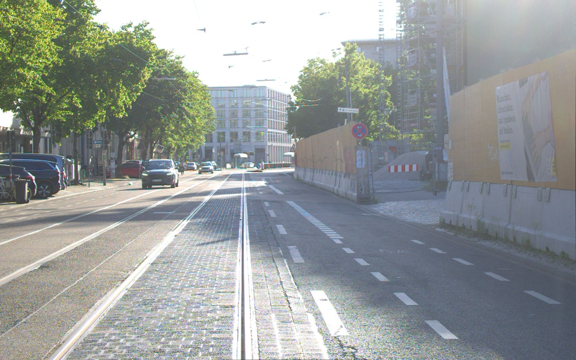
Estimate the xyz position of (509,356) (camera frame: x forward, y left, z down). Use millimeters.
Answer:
(7814, -1697, 1363)

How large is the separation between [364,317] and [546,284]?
135 inches

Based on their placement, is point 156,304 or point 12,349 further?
point 156,304

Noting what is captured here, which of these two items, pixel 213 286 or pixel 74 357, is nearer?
pixel 74 357

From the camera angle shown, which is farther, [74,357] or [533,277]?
[533,277]

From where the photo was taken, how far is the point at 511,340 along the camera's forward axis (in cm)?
851

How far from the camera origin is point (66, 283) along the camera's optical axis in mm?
12274

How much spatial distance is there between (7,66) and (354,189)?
47.5ft

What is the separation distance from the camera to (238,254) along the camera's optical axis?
52.0 ft

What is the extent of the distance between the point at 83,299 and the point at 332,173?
44539 millimetres

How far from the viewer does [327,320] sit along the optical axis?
9.49 metres

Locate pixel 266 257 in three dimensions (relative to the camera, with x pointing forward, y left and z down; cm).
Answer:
(1536, 29, 121)

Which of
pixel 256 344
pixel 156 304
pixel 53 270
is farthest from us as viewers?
pixel 53 270

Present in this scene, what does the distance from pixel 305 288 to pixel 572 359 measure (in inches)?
180

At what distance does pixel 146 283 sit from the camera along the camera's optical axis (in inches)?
489

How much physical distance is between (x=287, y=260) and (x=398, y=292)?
142 inches

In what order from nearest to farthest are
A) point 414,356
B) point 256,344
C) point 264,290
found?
point 414,356 → point 256,344 → point 264,290

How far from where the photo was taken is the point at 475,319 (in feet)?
31.3

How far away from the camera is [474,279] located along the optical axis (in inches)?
495

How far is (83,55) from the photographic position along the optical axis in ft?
154

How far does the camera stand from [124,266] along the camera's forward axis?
14332 mm

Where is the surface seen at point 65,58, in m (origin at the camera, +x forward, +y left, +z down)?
(42.96, 9.20, -4.89)

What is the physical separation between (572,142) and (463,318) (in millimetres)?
6514
